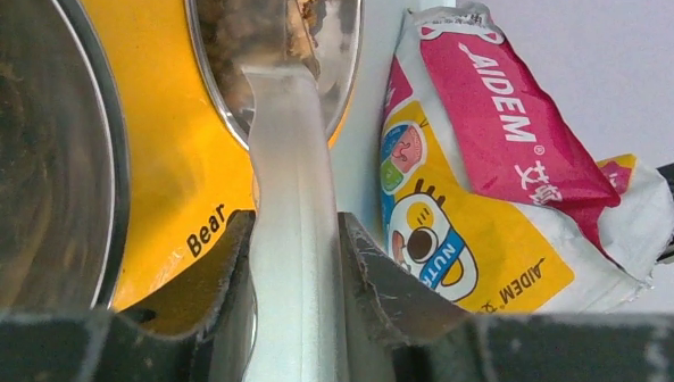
> distance from camera to point (464, 33) in metres?
about 0.427 m
> Tell me how far into the scene point (459, 99) sits, measured from the camera. Measure in metres.
about 0.382 m
> Guess how far point (577, 92) is from the lens. Measure in metres.
about 0.739 m
> What is the distance between the camera and point (354, 28) in metres?
about 0.245 m
> distance from camera to point (457, 61) in metres?
about 0.402 m
> In the actual world, point (457, 61) is how far from point (354, 28) in metres?
about 0.182 m
